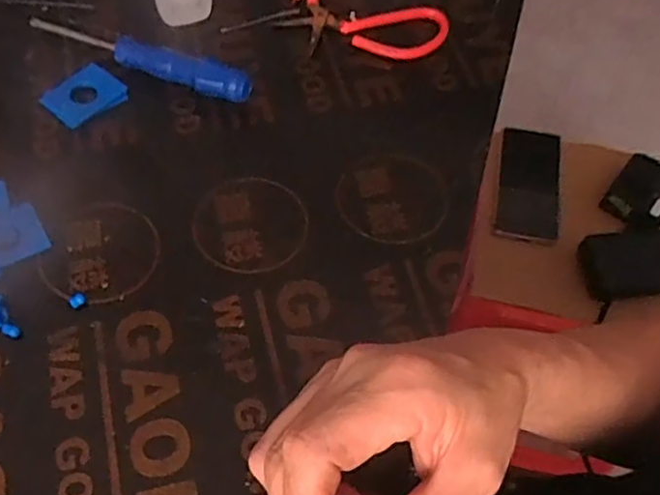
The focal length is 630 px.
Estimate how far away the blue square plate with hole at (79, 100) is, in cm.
37.9
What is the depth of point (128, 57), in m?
0.380
